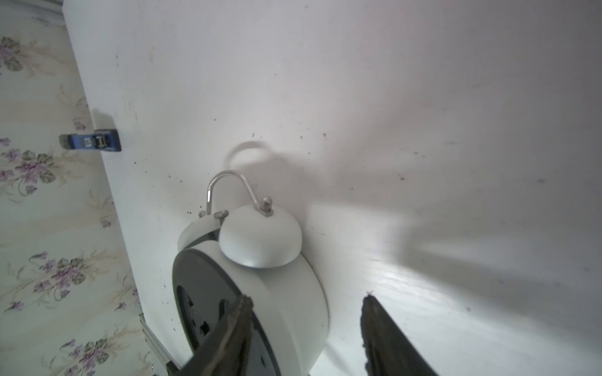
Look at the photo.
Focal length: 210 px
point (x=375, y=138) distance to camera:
4.0 in
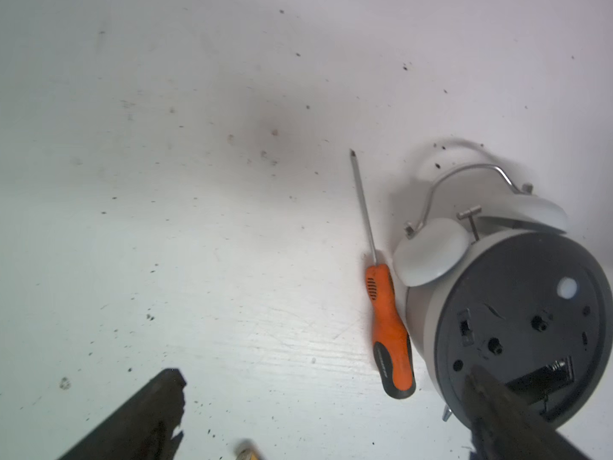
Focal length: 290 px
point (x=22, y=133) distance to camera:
6.8 in
